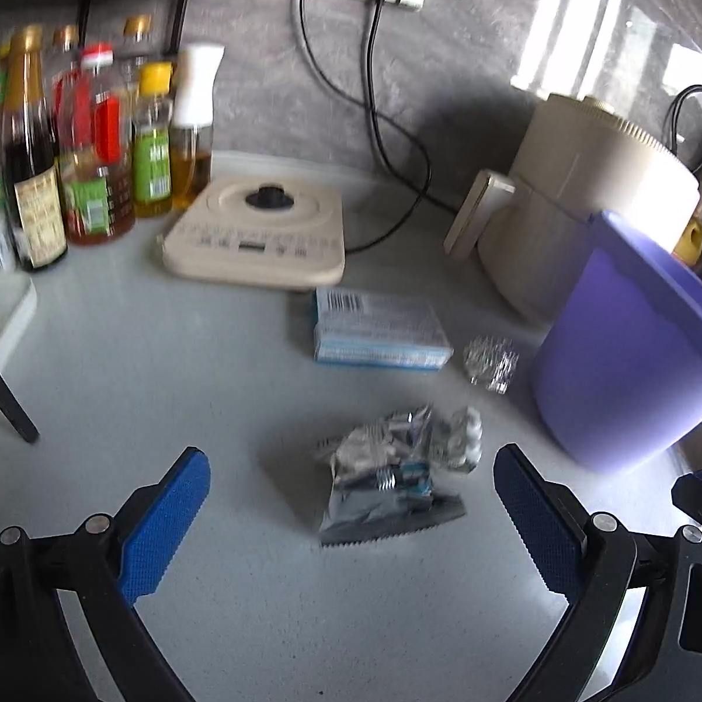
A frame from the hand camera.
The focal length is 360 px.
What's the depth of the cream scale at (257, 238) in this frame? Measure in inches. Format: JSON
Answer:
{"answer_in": 12.5}
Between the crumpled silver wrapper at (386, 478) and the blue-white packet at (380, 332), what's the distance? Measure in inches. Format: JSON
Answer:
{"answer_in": 5.1}
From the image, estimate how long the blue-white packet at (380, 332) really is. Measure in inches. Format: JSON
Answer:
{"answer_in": 4.2}
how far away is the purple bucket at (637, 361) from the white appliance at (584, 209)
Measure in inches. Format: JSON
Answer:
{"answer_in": 6.8}
